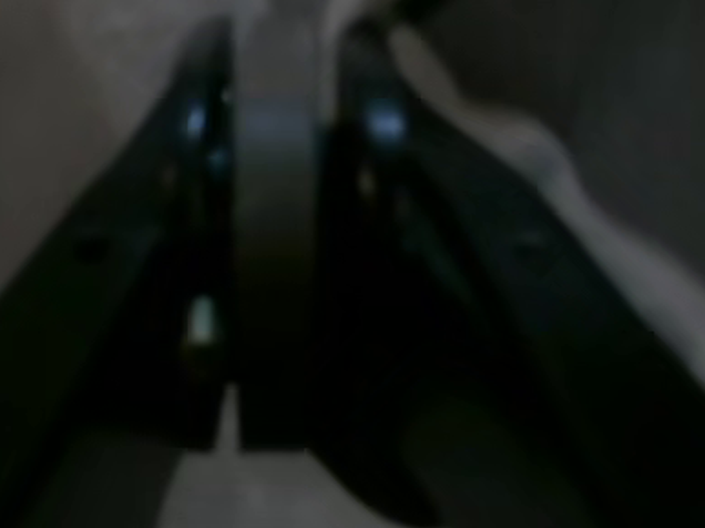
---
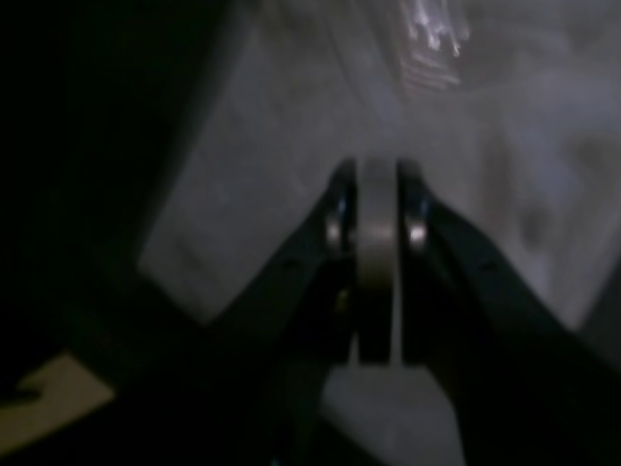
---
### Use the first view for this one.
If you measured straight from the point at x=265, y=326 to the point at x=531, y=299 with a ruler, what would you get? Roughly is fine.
3 cm

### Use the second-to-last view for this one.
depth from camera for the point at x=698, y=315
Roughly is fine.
17 cm

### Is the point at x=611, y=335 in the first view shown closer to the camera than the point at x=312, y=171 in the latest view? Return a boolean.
True

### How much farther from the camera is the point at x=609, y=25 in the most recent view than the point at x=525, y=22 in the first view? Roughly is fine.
3 cm

